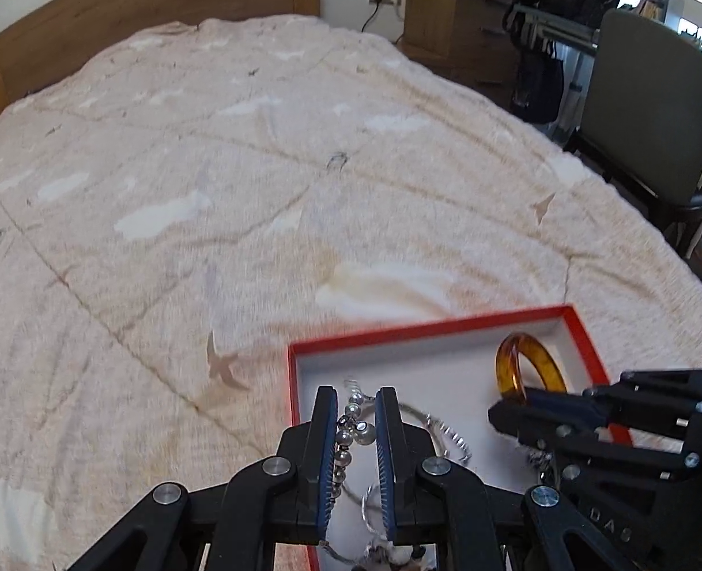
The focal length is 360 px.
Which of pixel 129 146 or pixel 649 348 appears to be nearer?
pixel 649 348

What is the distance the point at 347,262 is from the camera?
0.289 metres

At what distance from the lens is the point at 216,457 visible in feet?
0.625

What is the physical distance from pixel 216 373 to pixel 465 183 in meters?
0.328

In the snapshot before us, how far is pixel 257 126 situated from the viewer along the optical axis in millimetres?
504

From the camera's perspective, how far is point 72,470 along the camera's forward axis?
166mm

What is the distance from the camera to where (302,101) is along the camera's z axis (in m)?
0.572

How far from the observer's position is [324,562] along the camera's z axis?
15.2 cm

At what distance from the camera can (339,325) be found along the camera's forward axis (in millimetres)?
255

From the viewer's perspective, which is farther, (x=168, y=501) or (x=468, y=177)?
(x=468, y=177)

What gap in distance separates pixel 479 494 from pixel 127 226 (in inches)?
16.17

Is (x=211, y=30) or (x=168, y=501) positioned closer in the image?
(x=168, y=501)

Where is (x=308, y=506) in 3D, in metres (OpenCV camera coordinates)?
(-0.010, 0.049, 0.067)

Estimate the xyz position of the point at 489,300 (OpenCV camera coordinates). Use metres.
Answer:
(0.110, 0.011, 0.269)

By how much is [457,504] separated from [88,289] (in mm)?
358

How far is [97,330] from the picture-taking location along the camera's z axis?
24.8 centimetres

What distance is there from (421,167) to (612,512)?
0.399 metres

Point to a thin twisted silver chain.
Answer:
(348, 433)
